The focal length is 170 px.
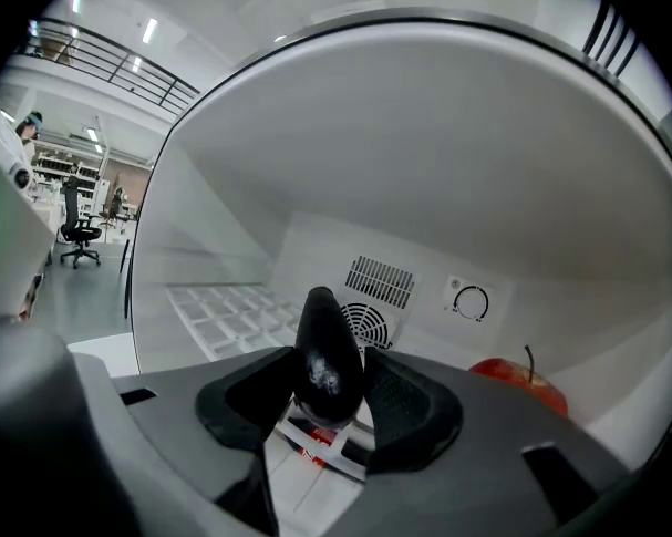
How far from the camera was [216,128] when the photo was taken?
0.077 metres

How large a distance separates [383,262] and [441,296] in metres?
0.084

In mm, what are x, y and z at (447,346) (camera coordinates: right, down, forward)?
(141, 98, 179)

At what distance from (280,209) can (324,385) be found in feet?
0.786

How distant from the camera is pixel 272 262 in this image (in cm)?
27.7

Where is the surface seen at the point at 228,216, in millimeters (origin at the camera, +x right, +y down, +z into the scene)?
(-131, -63, 176)

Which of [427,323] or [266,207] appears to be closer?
[427,323]

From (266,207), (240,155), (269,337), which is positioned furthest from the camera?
(266,207)

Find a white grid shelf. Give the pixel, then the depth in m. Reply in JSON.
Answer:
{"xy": [235, 315], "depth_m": 0.156}

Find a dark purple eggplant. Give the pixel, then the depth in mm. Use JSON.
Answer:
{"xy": [327, 359], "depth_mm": 86}

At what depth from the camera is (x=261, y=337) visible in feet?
0.465

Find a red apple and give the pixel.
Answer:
[519,383]

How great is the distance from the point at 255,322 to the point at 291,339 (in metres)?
0.042

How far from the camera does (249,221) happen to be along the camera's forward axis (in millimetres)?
206

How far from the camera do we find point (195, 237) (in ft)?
0.490

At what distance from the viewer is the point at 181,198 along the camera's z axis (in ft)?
0.396

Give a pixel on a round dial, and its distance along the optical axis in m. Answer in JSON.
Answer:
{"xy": [472, 303], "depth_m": 0.172}

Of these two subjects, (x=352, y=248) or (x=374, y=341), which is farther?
(x=352, y=248)

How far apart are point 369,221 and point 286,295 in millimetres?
175

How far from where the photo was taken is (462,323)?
0.175 meters

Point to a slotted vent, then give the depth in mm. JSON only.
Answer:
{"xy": [379, 281], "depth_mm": 218}

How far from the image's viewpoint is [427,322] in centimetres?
19.1
